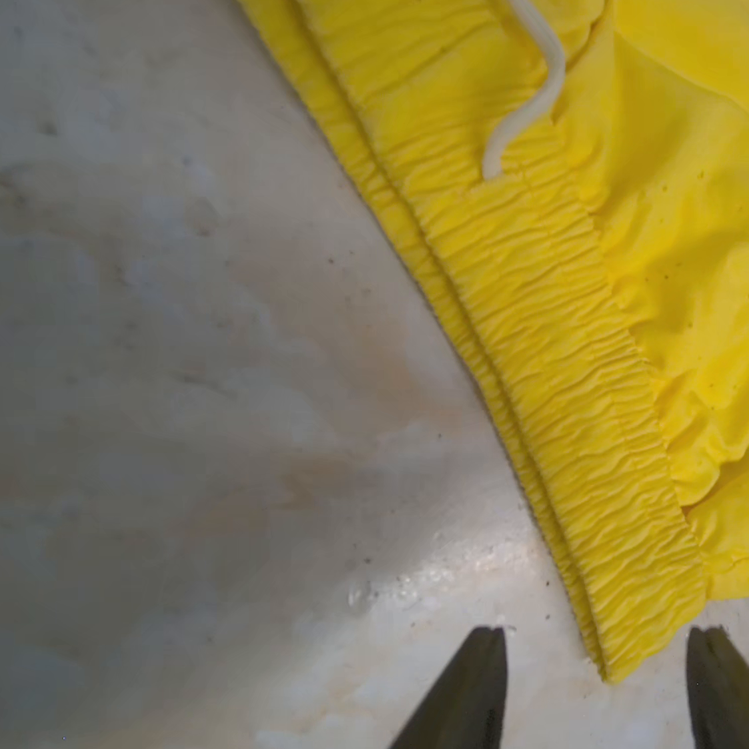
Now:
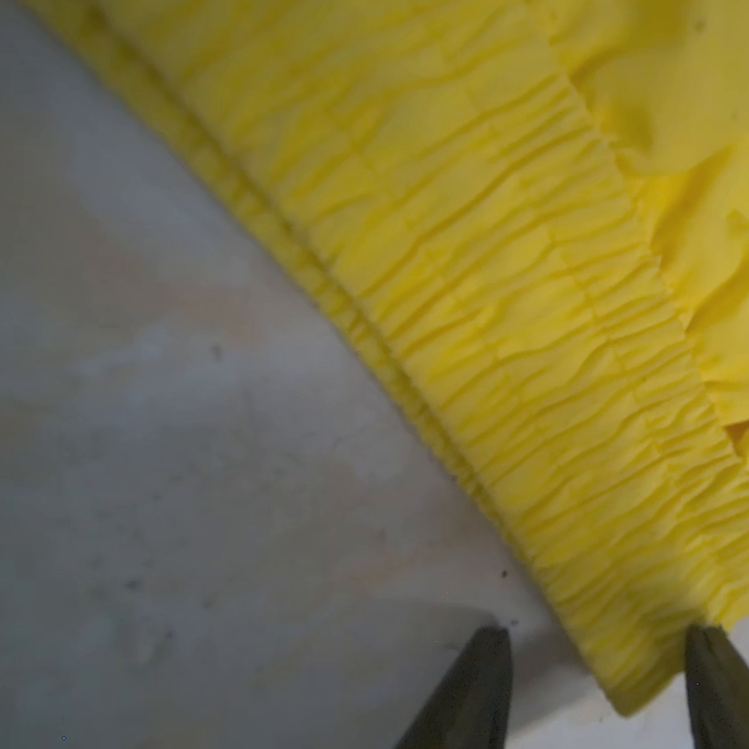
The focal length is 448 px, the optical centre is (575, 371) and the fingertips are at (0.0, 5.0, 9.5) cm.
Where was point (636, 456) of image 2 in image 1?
[637, 517]
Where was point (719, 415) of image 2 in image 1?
[678, 499]
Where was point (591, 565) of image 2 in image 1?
[612, 577]
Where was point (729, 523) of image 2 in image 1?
[682, 561]
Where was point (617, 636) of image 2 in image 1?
[619, 623]
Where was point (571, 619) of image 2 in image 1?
[597, 607]
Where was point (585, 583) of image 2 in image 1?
[608, 586]
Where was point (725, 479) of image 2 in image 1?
[680, 535]
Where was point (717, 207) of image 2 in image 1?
[685, 390]
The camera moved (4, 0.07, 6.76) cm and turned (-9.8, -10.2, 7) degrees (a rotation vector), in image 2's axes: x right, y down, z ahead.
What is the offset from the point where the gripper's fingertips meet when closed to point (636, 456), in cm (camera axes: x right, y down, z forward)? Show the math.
Same point in image 1: (637, 517)
Lens distortion: small
Without the rotation = (637, 517) rotated by (9.8, 10.2, -7) degrees = (730, 427)
Shift in x = 730 - 636 = 94 px
Pixels from centre = 730 - 575 = 155 px
Depth = (focal length * move right - pixels from centre * move ahead) / shift = (448 * 4 - 155 * 6.76) / 94 = (1792 - 1047.8) / 94 = 744.2 / 94 = 7.9 cm
Right of the camera = (x - centre x) * depth / focal length = (636 - 575) * 7.9 / 448 = 1.1 cm
Down from the camera = (y - centre y) * depth / focal length = (456 - 371) * 7.9 / 448 = 1.5 cm
From the fingertips = (right, down, depth) - fingertips = (1.1, 1.5, 7.9) - (0.0, 5.0, 9.5) = (1.1, -3.5, -1.6) cm
Between the fingers? no
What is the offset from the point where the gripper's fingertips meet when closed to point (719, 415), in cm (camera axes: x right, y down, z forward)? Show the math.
Same point in image 1: (678, 499)
Lens distortion: small
Without the rotation = (678, 499) rotated by (9.8, 10.2, -7) degrees = (773, 406)
Shift in x = 773 - 719 = 54 px
Pixels from centre = 773 - 575 = 198 px
Depth = (focal length * move right - pixels from centre * move ahead) / shift = (448 * 4 - 198 * 6.76) / 54 = (1792 - 1338.48) / 54 = 453.52 / 54 = 8.4 cm
Right of the camera = (x - centre x) * depth / focal length = (719 - 575) * 8.4 / 448 = 2.7 cm
Down from the camera = (y - centre y) * depth / focal length = (415 - 371) * 8.4 / 448 = 0.8 cm
From the fingertips = (right, down, depth) - fingertips = (2.7, 0.8, 8.4) - (0.0, 5.0, 9.5) = (2.7, -4.2, -1.1) cm
Between the fingers? no
